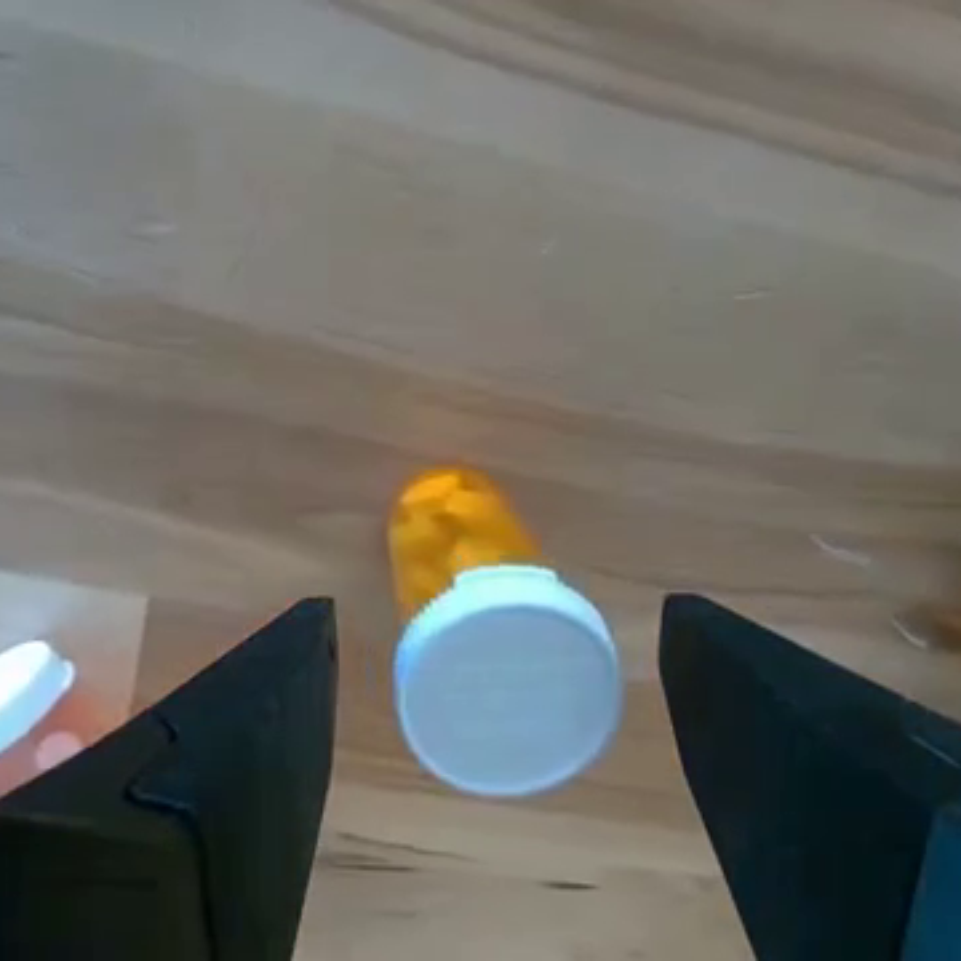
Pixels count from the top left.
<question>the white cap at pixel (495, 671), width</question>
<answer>2.5 cm</answer>
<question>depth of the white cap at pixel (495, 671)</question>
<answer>9.6 cm</answer>
